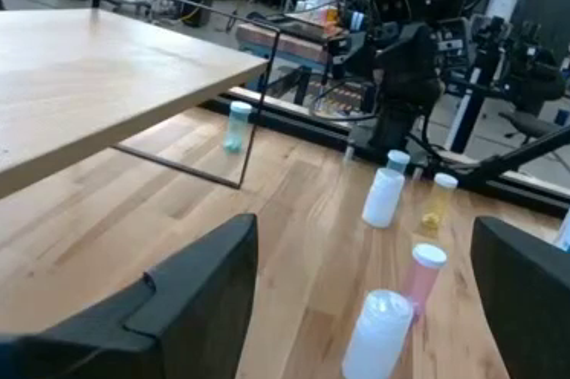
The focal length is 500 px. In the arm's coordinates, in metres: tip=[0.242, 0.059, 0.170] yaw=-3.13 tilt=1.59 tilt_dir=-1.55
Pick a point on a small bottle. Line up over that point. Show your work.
Small bottle: at (382, 324)
Where the gripper would land: below the image
Error right in the image ≈ 0.059 m
Error up in the image ≈ 0.160 m
Image right, in the arm's axes = (cos(yaw), sin(yaw)) = (cos(-3.13), sin(-3.13)) = (-1.000, -0.012)
Image up, in the arm's axes = (-sin(yaw), cos(yaw)) = (0.012, -1.000)
Move = error right × image right + error up × image up = 0.059 × (-1.000, -0.012) + 0.160 × (0.012, -1.000) = (-0.057, -0.161) m
Goal = tip + move = (0.242, 0.059) + (-0.057, -0.161) = (0.185, -0.102) m
Length of the move = √((-0.057)² + (-0.161)²) = 0.171 m
Already lined up (within 0.02 m)? 0.171 ≥ 0.02, so no
